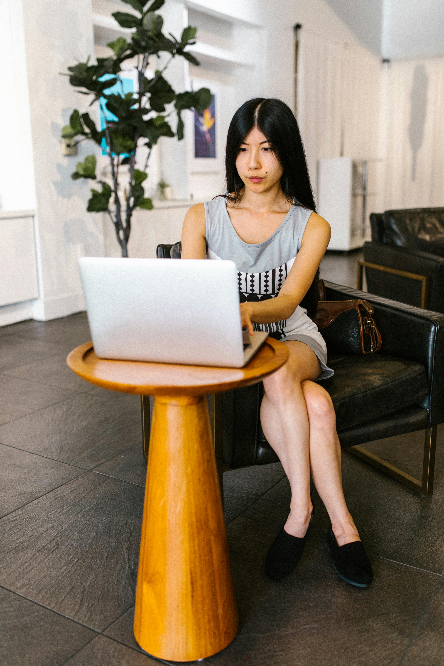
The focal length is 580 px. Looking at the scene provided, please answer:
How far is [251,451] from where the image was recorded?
157cm

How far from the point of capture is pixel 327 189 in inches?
306

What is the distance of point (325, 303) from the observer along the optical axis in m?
2.02

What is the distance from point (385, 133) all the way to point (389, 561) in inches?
355

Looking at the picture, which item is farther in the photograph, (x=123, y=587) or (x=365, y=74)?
(x=365, y=74)

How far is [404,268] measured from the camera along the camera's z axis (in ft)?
11.4

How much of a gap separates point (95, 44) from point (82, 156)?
1.34 m

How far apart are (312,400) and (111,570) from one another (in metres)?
0.68

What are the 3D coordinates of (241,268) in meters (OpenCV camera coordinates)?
(0.06, -0.19, 1.76)

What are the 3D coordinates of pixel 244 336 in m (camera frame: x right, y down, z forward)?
(0.05, 0.01, 1.20)

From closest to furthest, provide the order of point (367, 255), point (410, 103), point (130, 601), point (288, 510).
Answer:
point (130, 601) → point (288, 510) → point (367, 255) → point (410, 103)

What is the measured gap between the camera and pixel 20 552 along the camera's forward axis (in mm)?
1583

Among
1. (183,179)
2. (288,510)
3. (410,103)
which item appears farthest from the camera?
(410,103)

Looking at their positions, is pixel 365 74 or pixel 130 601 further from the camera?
pixel 365 74

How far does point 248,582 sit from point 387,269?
251 centimetres

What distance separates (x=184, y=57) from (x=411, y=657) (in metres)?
4.31

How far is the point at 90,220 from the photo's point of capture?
14.6 feet

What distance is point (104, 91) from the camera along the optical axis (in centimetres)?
498

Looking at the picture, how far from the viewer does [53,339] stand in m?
3.77

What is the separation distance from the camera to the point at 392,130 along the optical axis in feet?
30.5

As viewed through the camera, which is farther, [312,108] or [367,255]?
[312,108]

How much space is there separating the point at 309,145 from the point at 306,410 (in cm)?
659

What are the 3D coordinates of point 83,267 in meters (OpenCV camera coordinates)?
(-0.26, -0.12, 1.10)
